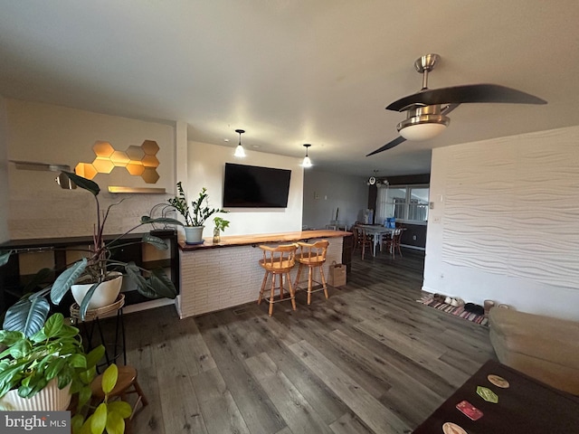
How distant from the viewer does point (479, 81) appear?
5.43 ft

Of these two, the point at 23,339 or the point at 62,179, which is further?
the point at 62,179

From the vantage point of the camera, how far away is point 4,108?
2191 millimetres

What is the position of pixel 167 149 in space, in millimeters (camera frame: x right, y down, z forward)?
(-1647, -912, 3051)

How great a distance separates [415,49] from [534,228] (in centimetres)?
298

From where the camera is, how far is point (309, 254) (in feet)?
10.7

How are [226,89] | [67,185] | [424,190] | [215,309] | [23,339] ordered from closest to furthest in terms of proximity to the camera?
[23,339]
[226,89]
[67,185]
[215,309]
[424,190]

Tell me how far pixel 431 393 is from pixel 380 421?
21.4 inches

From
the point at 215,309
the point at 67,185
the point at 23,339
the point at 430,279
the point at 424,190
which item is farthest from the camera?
the point at 424,190

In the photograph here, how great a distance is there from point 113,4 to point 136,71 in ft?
2.23

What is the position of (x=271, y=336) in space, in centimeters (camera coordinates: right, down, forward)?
(-19, 128, 241)

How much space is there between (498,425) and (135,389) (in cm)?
209

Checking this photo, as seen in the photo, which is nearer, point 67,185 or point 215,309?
point 67,185

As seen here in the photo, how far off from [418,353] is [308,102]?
264cm

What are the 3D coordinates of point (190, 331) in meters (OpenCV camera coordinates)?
(-1.09, 1.26, 2.47)

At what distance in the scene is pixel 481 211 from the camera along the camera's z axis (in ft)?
10.5

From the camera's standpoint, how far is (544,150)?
8.95 ft

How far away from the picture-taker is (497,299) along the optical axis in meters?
3.11

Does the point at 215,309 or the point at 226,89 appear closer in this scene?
the point at 226,89

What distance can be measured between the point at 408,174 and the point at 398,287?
4.73 meters

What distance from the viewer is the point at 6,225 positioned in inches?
87.7

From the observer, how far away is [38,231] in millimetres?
2400

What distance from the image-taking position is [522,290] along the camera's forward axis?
292 cm
